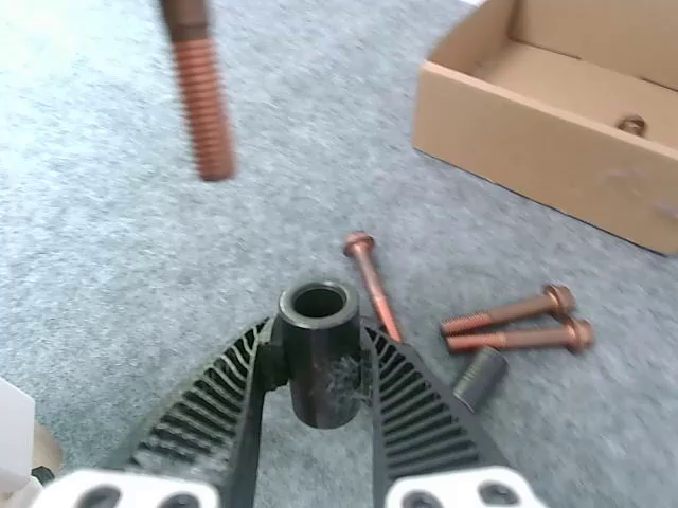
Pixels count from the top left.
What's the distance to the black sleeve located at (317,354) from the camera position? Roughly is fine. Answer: 114 millimeters
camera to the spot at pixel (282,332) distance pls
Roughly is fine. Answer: 119 millimeters
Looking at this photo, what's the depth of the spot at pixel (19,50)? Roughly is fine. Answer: 443 millimeters
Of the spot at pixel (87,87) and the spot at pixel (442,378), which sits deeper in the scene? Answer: the spot at pixel (87,87)
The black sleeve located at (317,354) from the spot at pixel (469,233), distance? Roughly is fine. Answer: 215 millimeters
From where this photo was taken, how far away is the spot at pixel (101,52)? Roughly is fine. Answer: 436 millimeters
